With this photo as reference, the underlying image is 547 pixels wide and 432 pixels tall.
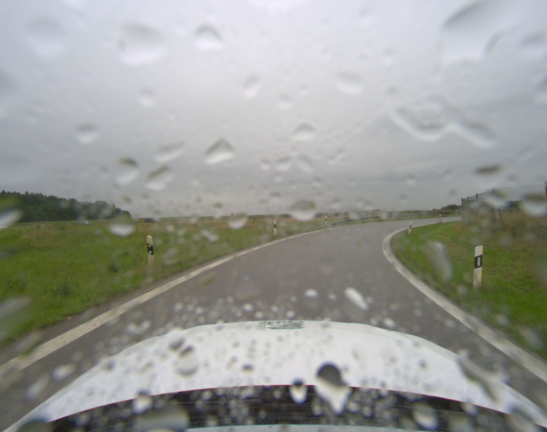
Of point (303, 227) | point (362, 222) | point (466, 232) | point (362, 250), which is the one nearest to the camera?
point (362, 250)

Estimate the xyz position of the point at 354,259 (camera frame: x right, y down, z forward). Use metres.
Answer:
(2.72, 1.44, 9.42)

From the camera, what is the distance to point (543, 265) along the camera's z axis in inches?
265

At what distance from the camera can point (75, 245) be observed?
12718 millimetres

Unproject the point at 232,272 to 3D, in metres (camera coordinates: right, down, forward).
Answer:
(-1.03, 1.42, 7.19)

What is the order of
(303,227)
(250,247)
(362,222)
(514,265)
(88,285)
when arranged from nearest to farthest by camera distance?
(88,285) → (514,265) → (250,247) → (303,227) → (362,222)

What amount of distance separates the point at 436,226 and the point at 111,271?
80.8ft

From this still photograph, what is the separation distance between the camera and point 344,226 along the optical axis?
1003 inches

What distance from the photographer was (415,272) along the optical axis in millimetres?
7444

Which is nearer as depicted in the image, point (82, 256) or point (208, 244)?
point (82, 256)

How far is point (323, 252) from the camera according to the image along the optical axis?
10776 millimetres

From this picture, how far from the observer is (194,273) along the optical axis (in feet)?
23.1

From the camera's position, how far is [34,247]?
11.3 m

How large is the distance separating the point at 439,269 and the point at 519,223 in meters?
4.58

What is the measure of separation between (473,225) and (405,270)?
9.09 metres

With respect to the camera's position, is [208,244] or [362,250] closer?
[362,250]

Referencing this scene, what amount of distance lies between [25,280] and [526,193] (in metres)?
14.6

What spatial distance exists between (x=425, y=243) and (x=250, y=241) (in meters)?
8.85

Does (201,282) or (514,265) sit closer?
(201,282)

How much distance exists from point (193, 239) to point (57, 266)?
801cm

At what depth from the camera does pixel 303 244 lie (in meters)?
13.1

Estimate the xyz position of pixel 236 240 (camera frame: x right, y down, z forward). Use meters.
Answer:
(-1.97, 1.27, 15.19)

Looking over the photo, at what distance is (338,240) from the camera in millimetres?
14861
